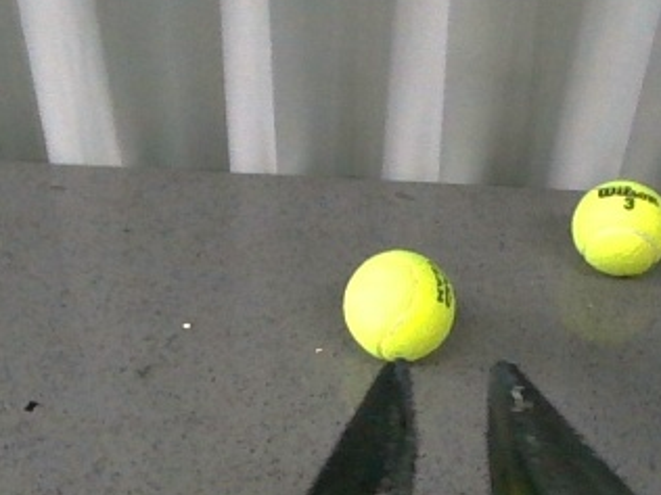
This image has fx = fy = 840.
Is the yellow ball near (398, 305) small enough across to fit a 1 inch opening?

No

